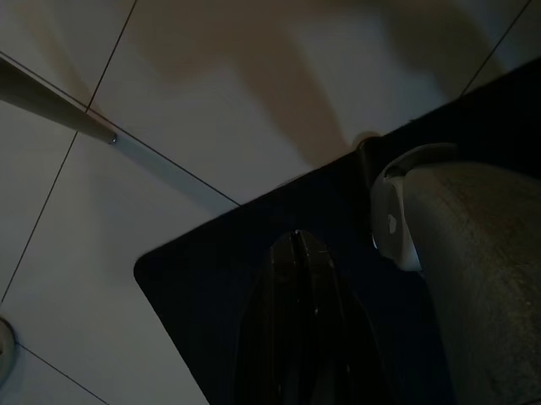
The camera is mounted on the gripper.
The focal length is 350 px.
The spot at pixel x=449, y=187 is how far from the camera? Roughly is fine.
The spot at pixel x=449, y=187 sits about 17 cm away.
Is the spot at pixel x=61, y=119 more than 77 cm from where the picture was taken? Answer yes or no.
no
Which lies at a shorter distance from the camera: the spot at pixel x=358, y=154 or the spot at pixel x=46, y=90?
The spot at pixel x=46, y=90.
